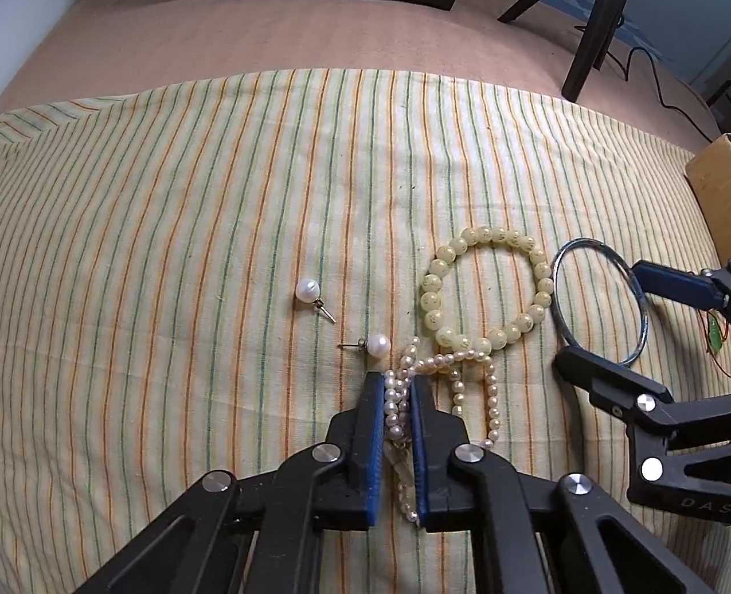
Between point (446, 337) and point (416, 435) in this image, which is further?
point (446, 337)

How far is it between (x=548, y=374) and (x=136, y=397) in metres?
0.163

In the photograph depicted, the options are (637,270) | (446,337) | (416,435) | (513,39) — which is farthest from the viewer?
(513,39)

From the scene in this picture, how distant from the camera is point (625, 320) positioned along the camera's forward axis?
144 millimetres

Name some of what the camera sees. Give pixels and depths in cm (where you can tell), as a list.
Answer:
- striped cloth (163, 277): 12.4 cm
- tangled pearl necklace (458, 398)
- yellow bead bracelet (483, 292)

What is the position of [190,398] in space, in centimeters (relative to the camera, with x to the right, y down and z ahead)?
(-6.3, 3.6, 11.1)

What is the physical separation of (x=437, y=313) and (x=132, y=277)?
0.406 ft

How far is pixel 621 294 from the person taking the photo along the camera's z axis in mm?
149

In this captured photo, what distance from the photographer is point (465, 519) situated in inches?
2.59

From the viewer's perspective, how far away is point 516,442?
11.9 centimetres

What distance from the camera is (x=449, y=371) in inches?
4.98

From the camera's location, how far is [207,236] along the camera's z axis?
0.433 feet

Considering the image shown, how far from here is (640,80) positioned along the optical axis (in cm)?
27.2

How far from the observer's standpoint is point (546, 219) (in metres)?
0.157

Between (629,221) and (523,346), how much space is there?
12.3cm

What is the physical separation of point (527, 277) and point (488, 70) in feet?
0.541

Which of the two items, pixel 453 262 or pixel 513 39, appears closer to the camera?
pixel 453 262

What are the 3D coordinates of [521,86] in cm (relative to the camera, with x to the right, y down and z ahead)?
(10.9, -15.2, 20.3)
